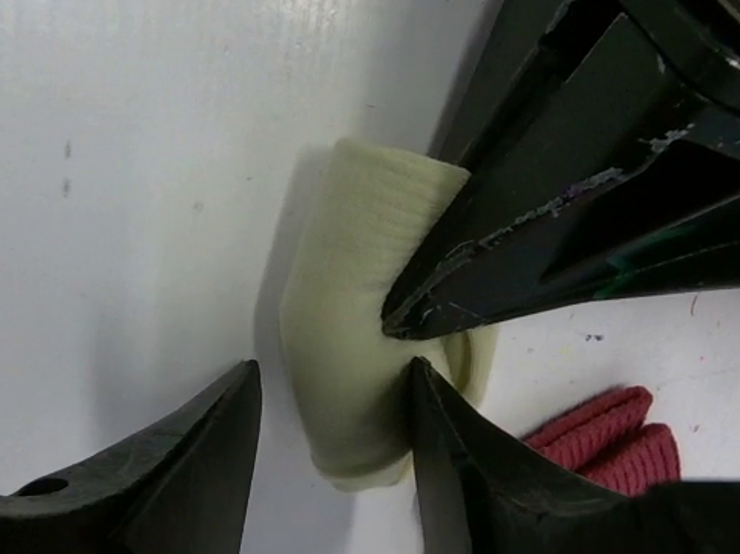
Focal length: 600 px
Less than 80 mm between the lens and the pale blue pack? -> I'd need a view that shows the pale blue pack, and this one doesn't.
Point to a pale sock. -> (365, 319)
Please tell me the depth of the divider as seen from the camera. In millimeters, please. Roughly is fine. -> No divider in view, so I can't say.
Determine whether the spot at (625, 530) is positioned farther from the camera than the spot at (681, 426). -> No
